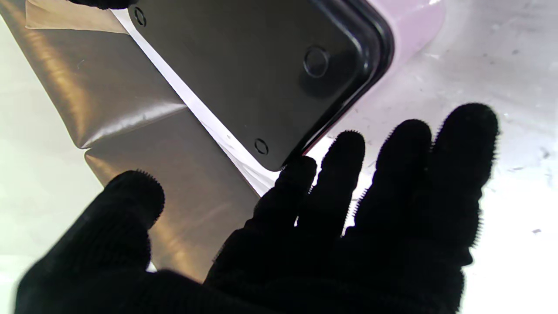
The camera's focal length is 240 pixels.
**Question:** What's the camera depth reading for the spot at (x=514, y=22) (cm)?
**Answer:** Somewhere near 10.0 cm.

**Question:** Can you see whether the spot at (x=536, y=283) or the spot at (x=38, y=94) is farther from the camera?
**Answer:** The spot at (x=38, y=94) is further.

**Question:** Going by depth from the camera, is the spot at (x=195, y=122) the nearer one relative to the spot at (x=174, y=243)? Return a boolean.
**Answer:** False

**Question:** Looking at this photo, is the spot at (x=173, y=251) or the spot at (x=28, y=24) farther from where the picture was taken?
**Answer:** The spot at (x=28, y=24) is deeper.

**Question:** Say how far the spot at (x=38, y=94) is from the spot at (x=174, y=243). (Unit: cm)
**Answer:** Straight line: 32.1 cm.

